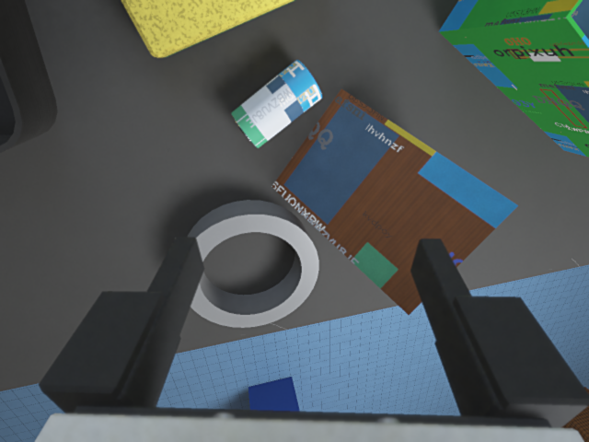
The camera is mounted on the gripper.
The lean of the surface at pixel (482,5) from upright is 0 deg.
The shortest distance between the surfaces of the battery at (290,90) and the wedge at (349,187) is 0.6 inches.
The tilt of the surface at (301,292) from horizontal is 1 deg.
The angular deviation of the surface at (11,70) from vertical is 0 deg.
